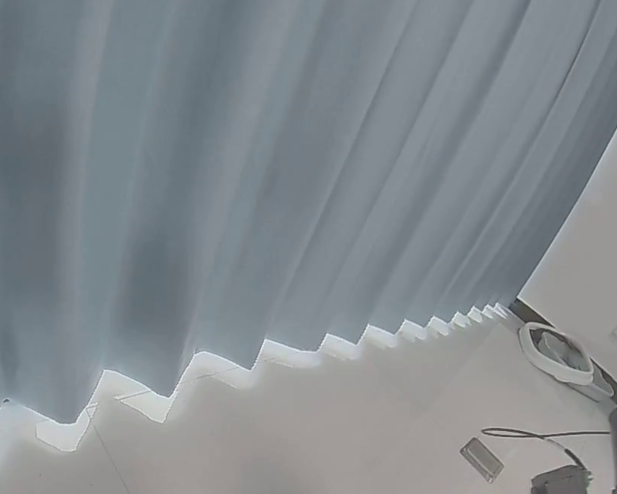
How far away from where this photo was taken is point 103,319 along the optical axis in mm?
554

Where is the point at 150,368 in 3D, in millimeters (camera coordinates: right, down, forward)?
(-284, 208, 644)

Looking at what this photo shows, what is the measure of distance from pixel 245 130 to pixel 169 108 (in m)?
0.102

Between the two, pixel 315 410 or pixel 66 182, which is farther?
pixel 315 410

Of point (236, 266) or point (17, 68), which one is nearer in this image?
point (17, 68)

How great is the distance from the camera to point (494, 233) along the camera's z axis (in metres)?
1.339

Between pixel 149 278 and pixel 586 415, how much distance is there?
1.788m

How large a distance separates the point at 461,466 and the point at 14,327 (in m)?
0.991

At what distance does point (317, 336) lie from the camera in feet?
3.159

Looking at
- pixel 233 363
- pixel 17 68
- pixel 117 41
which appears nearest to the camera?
pixel 17 68

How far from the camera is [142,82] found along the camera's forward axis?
44.5 cm

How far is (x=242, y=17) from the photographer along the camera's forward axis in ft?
1.583

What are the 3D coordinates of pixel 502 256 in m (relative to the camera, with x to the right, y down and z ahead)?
(0.772, 0.006, 1.541)

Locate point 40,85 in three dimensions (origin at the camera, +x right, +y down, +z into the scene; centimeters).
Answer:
(-25.8, -18.3, 34.9)

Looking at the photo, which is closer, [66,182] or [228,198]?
[66,182]

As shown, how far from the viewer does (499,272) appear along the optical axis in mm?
1631

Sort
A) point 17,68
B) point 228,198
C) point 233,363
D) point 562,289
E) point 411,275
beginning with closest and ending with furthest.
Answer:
point 17,68 → point 228,198 → point 233,363 → point 411,275 → point 562,289

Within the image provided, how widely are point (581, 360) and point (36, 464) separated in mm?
2165

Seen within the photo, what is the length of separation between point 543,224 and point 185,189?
1.657 m

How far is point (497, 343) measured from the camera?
164.7cm

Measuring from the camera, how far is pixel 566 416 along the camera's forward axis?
4.341ft

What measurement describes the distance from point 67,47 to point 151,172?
0.210m

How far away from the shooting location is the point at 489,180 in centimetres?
111.3
